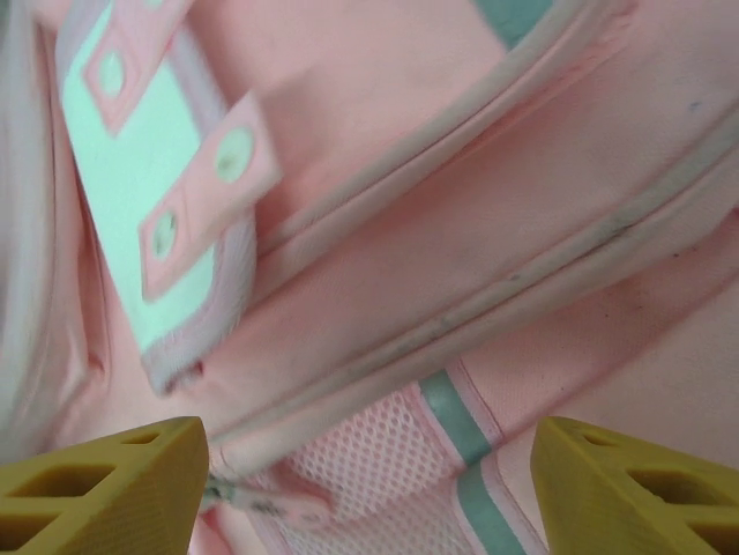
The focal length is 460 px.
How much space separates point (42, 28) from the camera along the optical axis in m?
0.173

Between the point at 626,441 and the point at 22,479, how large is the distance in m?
0.097

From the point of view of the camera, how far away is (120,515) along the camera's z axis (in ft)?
0.211

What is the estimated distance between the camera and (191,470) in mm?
88

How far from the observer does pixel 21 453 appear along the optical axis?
179 millimetres

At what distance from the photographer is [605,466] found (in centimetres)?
7.0

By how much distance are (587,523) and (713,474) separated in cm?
2.0

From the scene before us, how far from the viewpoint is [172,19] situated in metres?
0.138

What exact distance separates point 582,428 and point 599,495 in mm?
17

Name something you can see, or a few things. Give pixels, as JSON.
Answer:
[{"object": "pink mesh pocket", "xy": [370, 463]}]

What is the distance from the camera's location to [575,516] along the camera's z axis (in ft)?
0.249

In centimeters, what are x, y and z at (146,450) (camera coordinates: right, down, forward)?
(-3.7, 2.9, 7.6)

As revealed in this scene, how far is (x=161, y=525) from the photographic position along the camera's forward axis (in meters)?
0.076

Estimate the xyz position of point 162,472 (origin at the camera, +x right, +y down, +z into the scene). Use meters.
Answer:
(-0.035, 0.033, 0.076)
